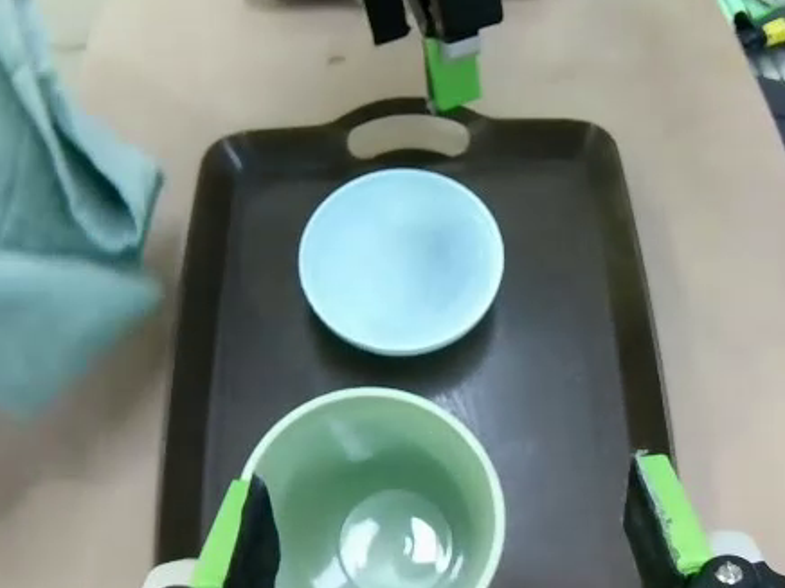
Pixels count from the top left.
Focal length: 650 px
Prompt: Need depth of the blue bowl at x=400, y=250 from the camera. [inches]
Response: Its depth is about 14.6 in.

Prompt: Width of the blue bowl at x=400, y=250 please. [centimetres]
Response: I'd estimate 11.3 cm.

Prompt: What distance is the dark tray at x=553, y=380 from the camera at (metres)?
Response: 0.379 m or so.

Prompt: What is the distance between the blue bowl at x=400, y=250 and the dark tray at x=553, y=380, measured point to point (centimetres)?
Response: They're about 11.9 cm apart.

